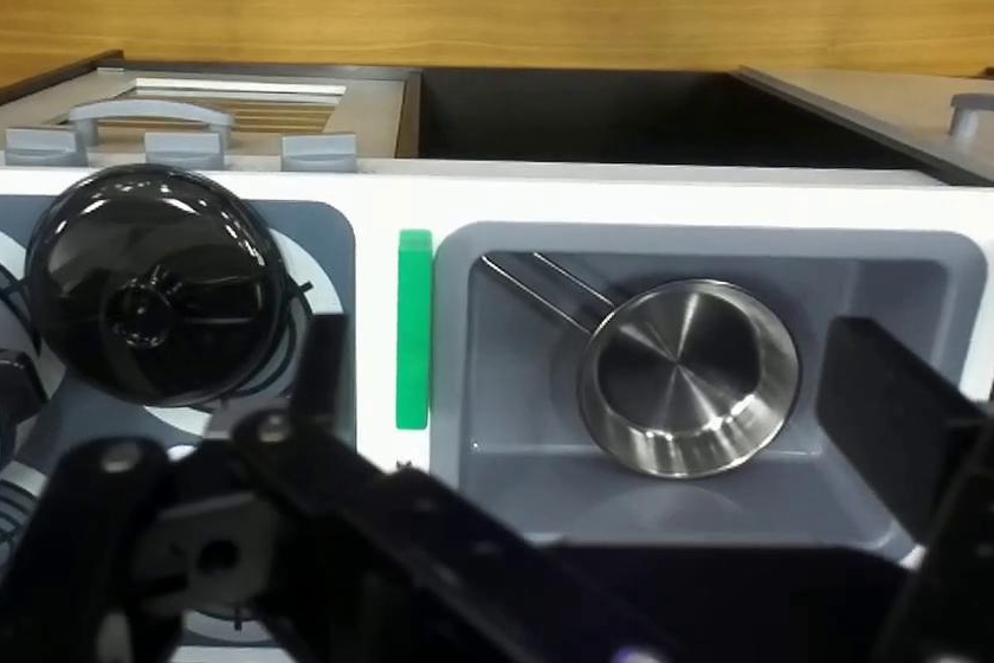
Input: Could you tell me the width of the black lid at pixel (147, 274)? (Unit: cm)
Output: 12.1 centimetres.
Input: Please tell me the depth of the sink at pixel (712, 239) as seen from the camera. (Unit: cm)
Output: 39.9 centimetres.
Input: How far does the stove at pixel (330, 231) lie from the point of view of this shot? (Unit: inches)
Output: 15.8 inches.
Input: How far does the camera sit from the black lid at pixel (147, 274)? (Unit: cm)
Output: 39.7 centimetres.
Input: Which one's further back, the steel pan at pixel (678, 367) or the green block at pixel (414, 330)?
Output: The steel pan.
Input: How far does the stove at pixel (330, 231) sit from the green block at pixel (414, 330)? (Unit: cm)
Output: 6.2 centimetres.
